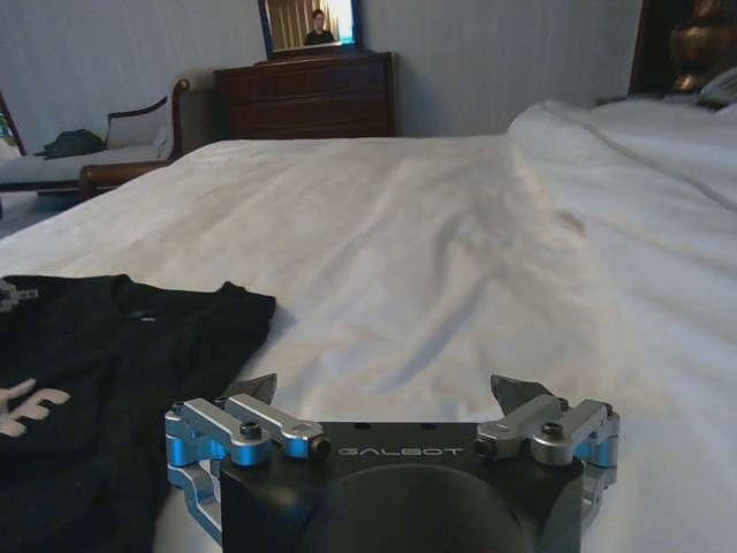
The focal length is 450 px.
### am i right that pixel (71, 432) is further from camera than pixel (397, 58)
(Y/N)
N

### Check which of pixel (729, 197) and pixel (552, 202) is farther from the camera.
pixel (552, 202)

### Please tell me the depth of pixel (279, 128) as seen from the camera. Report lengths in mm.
3020 millimeters

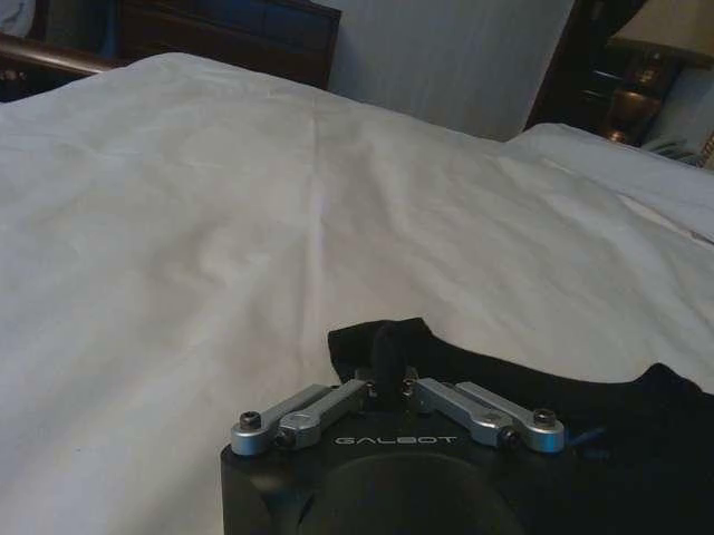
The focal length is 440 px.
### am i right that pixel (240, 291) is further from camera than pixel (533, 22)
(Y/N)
N

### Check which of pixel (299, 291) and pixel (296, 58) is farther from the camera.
pixel (296, 58)

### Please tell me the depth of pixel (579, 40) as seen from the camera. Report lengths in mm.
2940 millimeters

